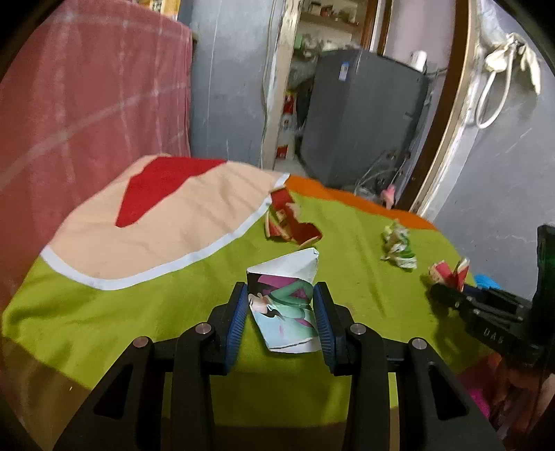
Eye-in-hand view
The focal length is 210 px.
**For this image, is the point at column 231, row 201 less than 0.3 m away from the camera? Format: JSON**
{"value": true}

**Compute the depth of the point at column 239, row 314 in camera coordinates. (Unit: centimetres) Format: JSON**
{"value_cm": 9.3}

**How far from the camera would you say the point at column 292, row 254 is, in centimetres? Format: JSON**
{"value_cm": 11.6}

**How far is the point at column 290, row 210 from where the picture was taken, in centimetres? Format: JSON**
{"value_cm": 18.5}

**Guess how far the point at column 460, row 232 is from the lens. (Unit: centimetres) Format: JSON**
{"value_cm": 68.5}

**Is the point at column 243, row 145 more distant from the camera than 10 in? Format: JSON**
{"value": true}

